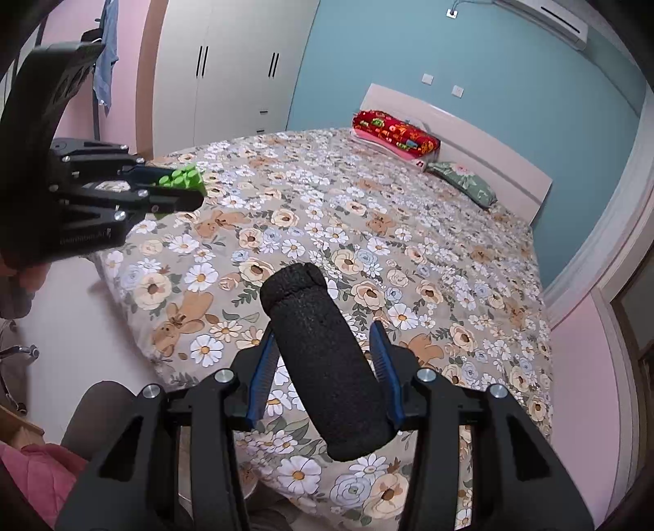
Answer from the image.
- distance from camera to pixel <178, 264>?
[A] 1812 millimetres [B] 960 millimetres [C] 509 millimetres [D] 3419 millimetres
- [C] 509 millimetres
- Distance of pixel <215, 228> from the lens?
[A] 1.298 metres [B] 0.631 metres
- [B] 0.631 metres
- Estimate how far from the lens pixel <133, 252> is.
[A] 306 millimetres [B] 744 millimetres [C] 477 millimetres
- [C] 477 millimetres
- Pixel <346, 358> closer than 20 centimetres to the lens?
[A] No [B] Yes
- [B] Yes
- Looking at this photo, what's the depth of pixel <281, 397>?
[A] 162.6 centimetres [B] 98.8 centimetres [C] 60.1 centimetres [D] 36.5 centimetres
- [D] 36.5 centimetres
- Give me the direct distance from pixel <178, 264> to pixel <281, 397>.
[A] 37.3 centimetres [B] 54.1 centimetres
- [A] 37.3 centimetres
